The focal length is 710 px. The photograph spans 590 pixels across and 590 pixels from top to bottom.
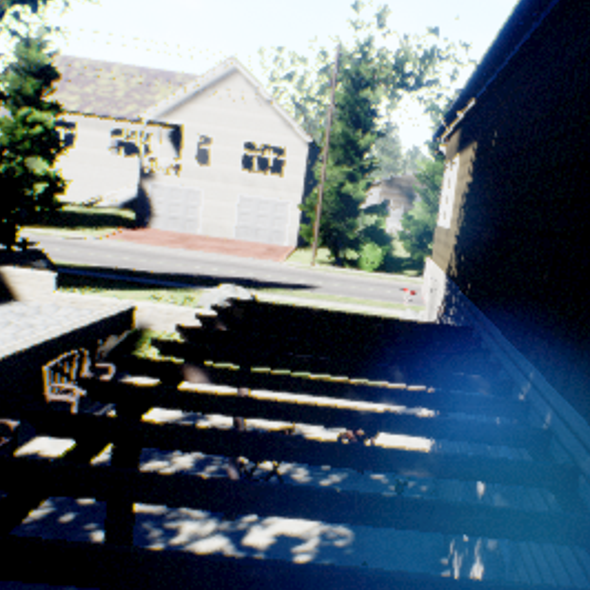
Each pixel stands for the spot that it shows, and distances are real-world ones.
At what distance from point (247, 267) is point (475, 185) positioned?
81.4 ft

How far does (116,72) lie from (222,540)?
51674mm

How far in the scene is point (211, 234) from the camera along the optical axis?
1870 inches

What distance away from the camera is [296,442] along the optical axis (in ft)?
14.9

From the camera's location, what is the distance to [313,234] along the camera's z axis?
41.3 meters

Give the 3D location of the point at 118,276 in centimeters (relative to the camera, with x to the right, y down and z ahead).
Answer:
(-597, -68, 2705)

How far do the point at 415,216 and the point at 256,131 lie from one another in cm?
1223

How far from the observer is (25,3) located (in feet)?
203

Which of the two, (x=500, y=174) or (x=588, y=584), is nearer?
(x=588, y=584)

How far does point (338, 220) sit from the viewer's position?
4162 centimetres

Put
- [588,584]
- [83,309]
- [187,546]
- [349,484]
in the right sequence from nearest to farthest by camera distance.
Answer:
[588,584], [187,546], [349,484], [83,309]

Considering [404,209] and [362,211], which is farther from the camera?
[404,209]

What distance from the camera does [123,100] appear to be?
53.6 meters

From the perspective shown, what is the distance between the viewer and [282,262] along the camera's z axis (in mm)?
39639

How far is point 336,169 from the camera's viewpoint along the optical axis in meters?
40.1

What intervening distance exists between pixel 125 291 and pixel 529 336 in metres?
19.4

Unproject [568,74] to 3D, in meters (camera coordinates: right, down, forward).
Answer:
(2.44, -1.98, 5.97)

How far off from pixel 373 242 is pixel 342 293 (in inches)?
432

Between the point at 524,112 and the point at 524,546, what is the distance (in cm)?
490

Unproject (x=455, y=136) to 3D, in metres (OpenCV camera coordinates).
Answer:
(3.92, -3.84, 16.69)

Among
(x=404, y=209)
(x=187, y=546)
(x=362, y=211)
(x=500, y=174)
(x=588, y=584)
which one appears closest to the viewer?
(x=588, y=584)

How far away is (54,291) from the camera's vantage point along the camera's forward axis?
67.8 ft

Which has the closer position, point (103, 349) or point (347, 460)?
point (347, 460)
